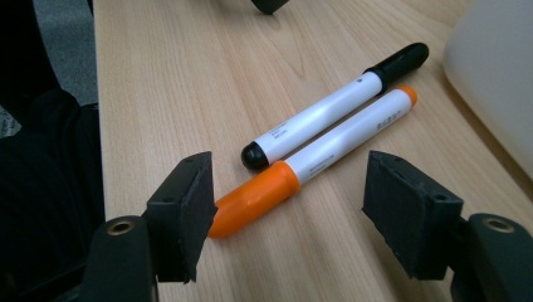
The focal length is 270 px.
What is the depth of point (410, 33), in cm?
19.6
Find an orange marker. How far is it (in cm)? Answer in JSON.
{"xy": [245, 204], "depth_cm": 11.8}
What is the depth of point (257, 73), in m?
0.176
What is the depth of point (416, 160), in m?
0.146
